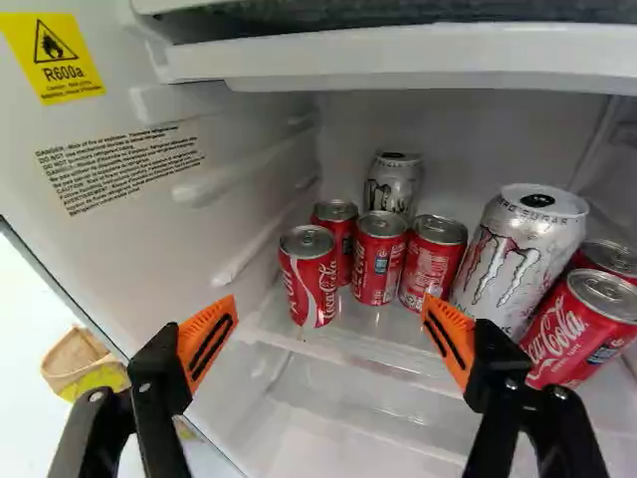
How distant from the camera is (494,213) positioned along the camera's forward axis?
0.179 meters

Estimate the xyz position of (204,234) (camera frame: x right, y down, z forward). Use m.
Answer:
(-0.101, -0.012, 0.193)

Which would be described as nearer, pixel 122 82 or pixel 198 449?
pixel 122 82

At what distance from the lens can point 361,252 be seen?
247 millimetres

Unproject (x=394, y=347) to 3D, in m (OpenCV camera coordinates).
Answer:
(0.068, 0.101, 0.245)

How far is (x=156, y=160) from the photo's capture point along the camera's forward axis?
0.477ft

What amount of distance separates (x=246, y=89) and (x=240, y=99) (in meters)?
0.066

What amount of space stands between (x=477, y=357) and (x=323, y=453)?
0.498 metres

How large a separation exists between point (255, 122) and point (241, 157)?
4.0 centimetres

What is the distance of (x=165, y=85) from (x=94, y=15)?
0.136ft

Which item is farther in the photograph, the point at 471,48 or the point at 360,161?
the point at 360,161

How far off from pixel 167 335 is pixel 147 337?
66 millimetres

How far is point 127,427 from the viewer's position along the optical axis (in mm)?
104

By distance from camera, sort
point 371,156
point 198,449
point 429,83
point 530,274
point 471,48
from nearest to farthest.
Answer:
point 471,48 < point 429,83 < point 530,274 < point 371,156 < point 198,449

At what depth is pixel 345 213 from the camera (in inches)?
10.47

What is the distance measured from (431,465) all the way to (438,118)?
59.3cm

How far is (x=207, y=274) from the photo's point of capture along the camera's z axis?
203 millimetres

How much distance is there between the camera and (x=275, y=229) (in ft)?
0.962

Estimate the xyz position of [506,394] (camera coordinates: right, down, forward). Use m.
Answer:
(0.075, 0.062, 0.099)

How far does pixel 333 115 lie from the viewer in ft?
1.192

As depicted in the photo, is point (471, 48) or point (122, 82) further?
point (122, 82)

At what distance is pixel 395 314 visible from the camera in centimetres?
27.7

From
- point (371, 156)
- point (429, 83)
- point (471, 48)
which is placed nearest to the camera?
point (471, 48)
